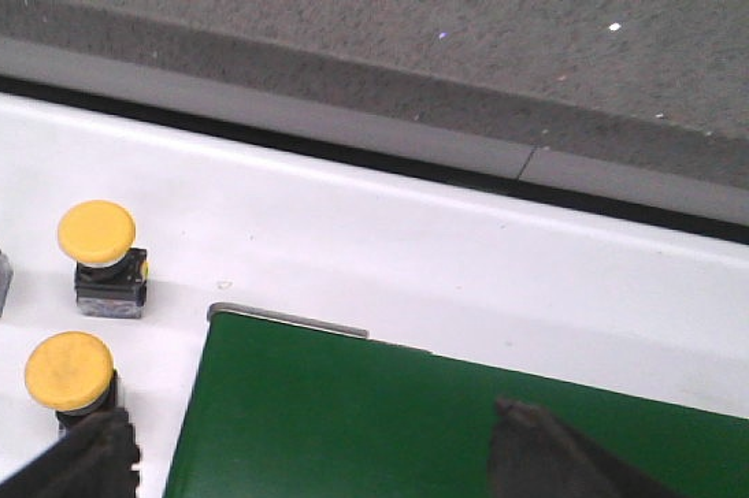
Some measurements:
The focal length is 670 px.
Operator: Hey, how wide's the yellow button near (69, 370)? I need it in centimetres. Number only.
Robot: 3.8
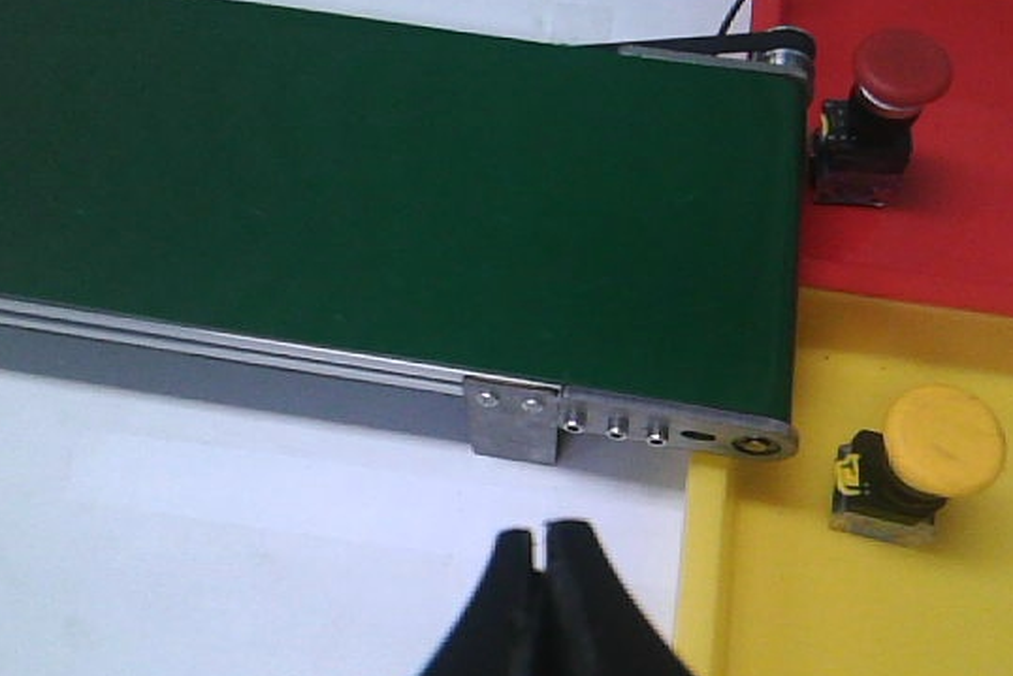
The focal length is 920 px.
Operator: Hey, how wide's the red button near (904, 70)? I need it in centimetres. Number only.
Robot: 3.6
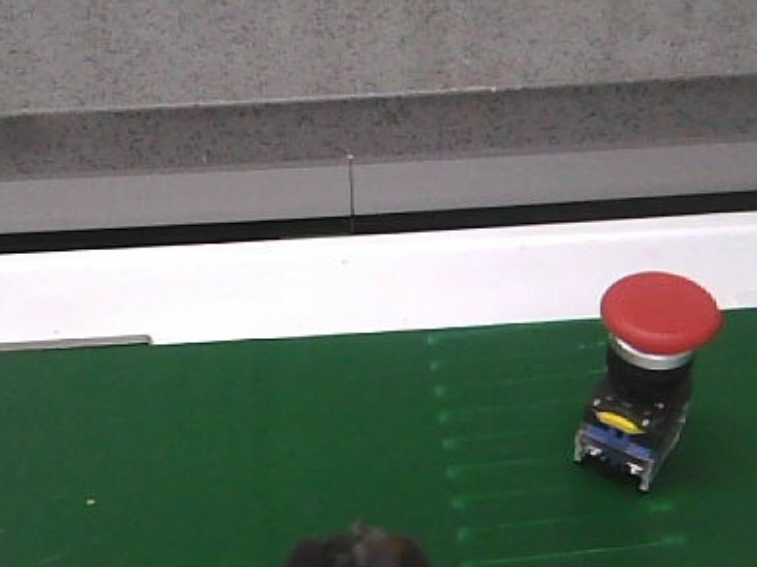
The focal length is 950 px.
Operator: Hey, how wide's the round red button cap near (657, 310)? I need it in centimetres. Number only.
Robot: 3.9
